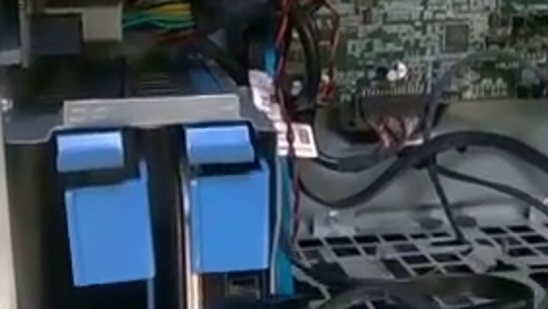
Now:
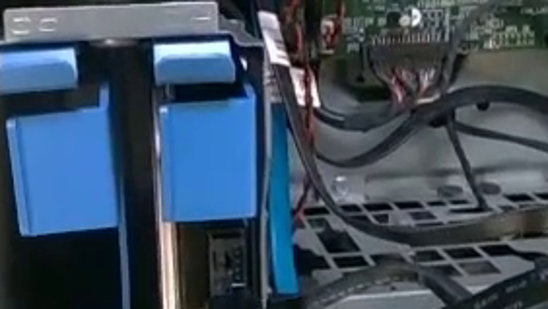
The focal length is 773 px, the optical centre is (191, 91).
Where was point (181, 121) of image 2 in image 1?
[209, 192]
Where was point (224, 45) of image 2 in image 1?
[244, 130]
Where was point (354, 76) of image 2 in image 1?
[346, 122]
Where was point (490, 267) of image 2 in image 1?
[464, 298]
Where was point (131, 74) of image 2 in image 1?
[163, 148]
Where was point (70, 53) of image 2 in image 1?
[117, 137]
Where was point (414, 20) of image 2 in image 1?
[400, 74]
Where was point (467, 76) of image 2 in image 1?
[447, 122]
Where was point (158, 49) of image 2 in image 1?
[189, 133]
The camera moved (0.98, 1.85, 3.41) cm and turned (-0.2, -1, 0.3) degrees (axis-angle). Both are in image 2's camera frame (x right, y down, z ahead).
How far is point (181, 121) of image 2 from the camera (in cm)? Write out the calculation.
Match in image 1: (209, 192)
Lens distortion: small
Without the rotation = (209, 192) rotated by (0.2, 1, -0.3) degrees = (223, 189)
Parallax in y = 189 − 121 = 68 px
Pixels from centre = 189 − 91 = 98 px
Depth = (focal length × move down − pixels from centre × move ahead) ÷ parallax = (773 × 1.85 − 98 × 3.41) ÷ 68 = (1430.05 − 334.18) ÷ 68 = 1095.87 ÷ 68 = 16.1 cm
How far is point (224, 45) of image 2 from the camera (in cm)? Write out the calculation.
Match in image 1: (244, 130)
Lens distortion: small
Without the rotation = (244, 130) rotated by (0.2, 1, -0.3) degrees = (258, 127)
Parallax in y = 127 − 45 = 82 px
Pixels from centre = 127 − 91 = 36 px
Depth = (focal length × move down − pixels from centre × move ahead) ÷ parallax = (773 × 1.85 − 36 × 3.41) ÷ 82 = (1430.05 − 122.76) ÷ 82 = 1307.29 ÷ 82 = 15.9 cm
